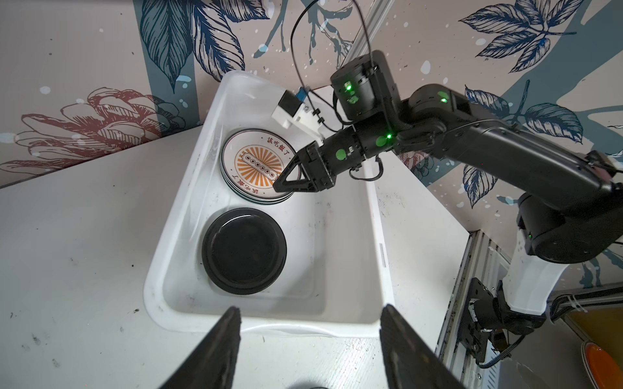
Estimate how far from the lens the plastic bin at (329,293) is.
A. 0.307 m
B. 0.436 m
B

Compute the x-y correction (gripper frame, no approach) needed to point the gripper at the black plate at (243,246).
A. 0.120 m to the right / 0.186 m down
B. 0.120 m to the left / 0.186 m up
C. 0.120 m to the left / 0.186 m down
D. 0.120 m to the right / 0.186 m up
C

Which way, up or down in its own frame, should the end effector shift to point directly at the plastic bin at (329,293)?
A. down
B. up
A

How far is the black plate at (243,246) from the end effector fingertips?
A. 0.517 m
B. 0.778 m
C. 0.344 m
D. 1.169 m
C

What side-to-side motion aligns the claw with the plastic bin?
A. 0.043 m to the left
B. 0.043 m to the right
B

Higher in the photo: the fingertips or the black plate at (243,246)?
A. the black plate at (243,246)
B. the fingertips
A

